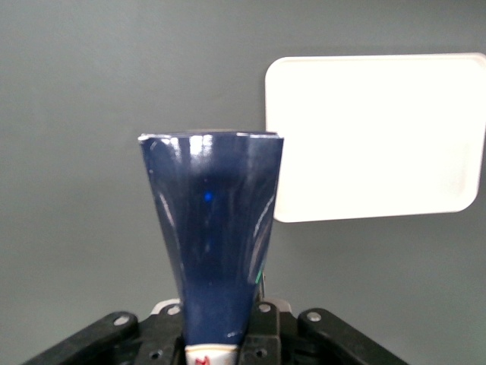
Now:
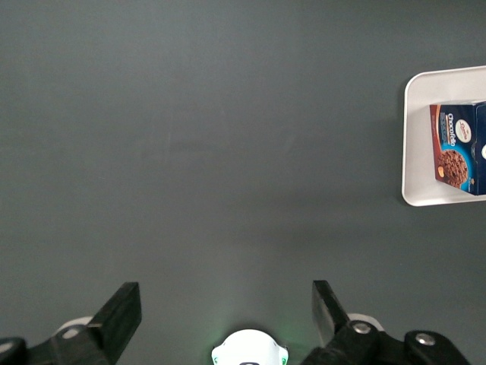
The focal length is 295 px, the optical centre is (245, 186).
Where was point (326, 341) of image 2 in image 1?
on the gripper
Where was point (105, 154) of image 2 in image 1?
out of view
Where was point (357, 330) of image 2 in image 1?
on the gripper
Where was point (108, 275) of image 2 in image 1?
out of view
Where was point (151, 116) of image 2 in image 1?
out of view
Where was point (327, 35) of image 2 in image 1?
out of view
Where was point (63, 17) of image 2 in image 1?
out of view
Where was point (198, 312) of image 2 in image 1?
out of view
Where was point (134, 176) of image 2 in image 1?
out of view
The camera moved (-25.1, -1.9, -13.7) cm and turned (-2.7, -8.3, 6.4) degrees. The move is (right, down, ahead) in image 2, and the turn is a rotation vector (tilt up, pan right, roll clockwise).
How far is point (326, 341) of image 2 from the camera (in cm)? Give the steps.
Same point in image 1: it moves with the camera, so can't triangulate
Depth: about 11.6 cm
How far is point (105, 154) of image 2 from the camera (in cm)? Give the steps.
Same point in image 1: out of view, so can't triangulate
Depth: about 58.3 cm
